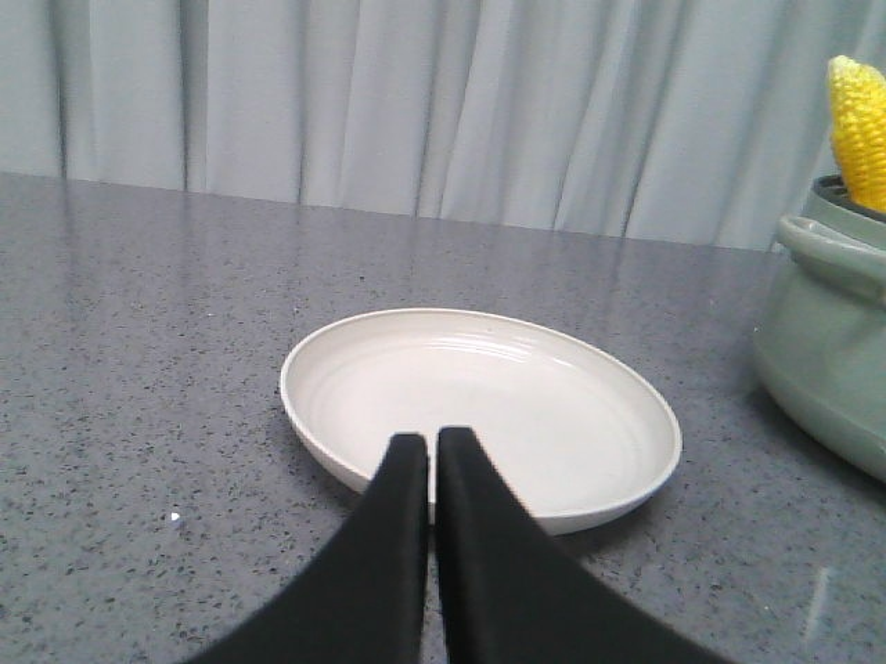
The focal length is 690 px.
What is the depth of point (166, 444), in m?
0.321
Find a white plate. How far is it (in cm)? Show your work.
Location: (576, 432)
Opposite edges: (281, 371), (677, 458)
Apparent size = √((677 - 281)² + (458 - 371)²) = 405 px
Actual size ≈ 19.1 cm
Distance = focal length · actual size / apparent size = 690 · 19.1 / 405 = 32.5 cm
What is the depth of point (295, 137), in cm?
73.5
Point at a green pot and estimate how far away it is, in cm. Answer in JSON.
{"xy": [820, 338], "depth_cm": 36.0}
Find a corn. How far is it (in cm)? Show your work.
Location: (856, 83)
Opposite edges: (856, 62), (856, 202)
Apparent size = 202 - 62 = 140 px
Actual size ≈ 7.3 cm
Distance = focal length · actual size / apparent size = 690 · 7.3 / 140 = 36.0 cm
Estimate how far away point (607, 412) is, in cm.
37.3
